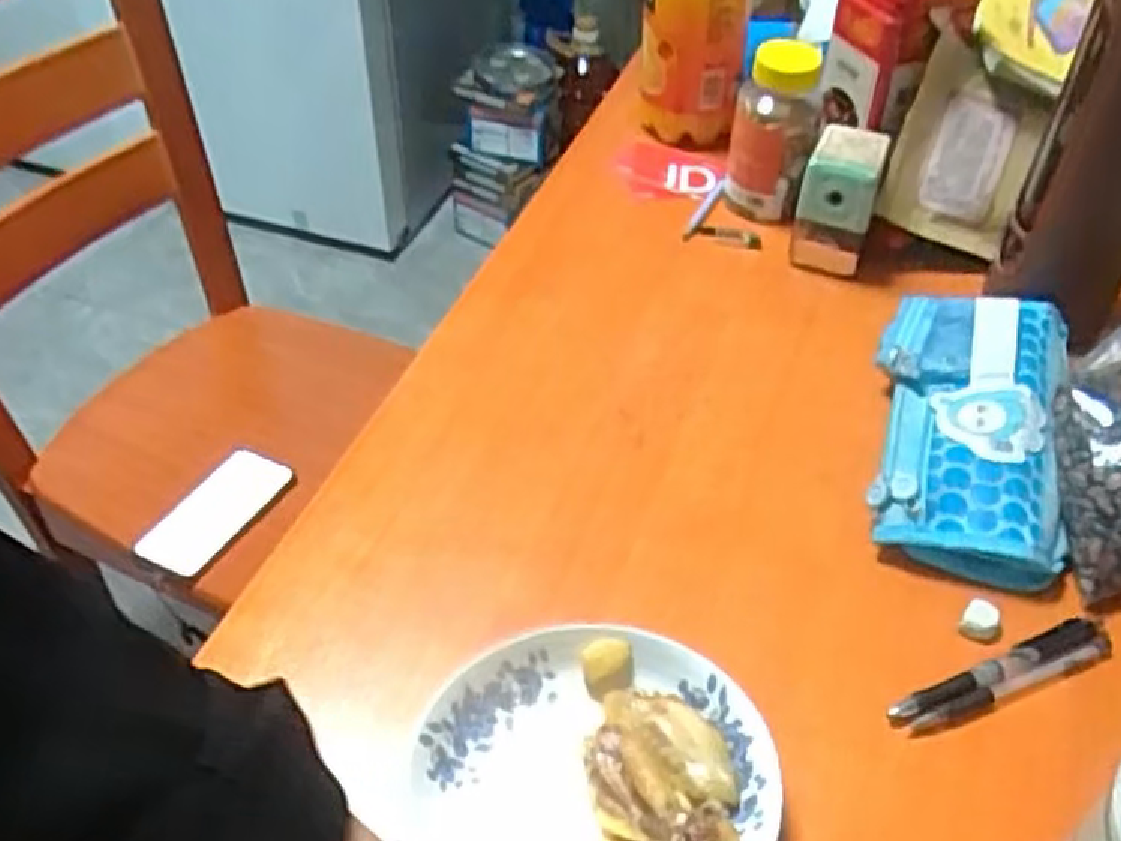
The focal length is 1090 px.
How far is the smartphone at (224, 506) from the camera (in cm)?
109.3
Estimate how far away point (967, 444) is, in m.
0.665
